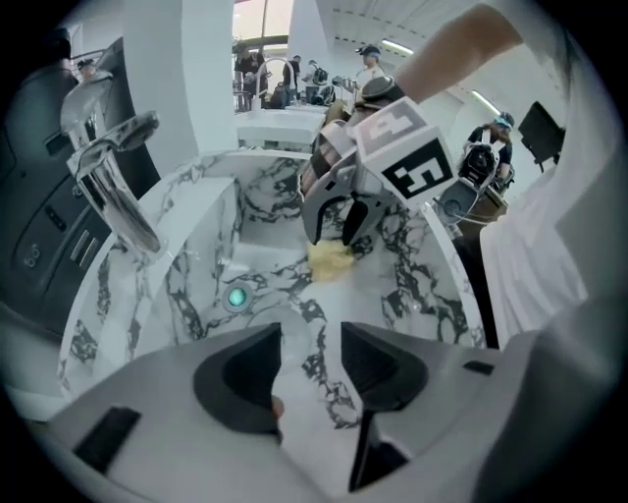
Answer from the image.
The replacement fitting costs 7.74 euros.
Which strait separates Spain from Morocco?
The Strait of Gibraltar
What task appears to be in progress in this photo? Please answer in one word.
Cleaning
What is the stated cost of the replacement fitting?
The replacement fitting costs 7.74 euros.
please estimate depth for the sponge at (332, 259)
0.287 m
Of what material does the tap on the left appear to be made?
The tap appears to be made of shiny, chrome-like metal.
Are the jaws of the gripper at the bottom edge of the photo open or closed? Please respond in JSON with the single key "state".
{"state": "open"}
